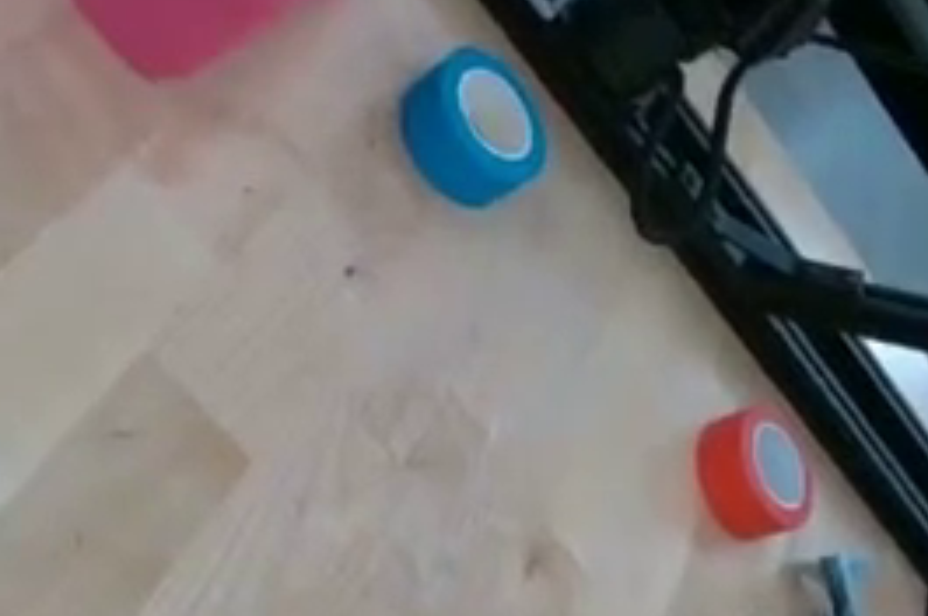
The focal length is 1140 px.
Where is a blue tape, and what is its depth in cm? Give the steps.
Position in the image: (474, 134)
Endpoints: (432, 71), (512, 190)
Size in the image = √((512 - 432)² + (190 - 71)²) = 143 px
True size ≈ 5.7 cm
Distance = focal length × true size / size in the image = 1140 × 5.7 / 143 = 45.4 cm
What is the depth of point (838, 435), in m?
0.612
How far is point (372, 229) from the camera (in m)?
0.432
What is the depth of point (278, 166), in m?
0.410
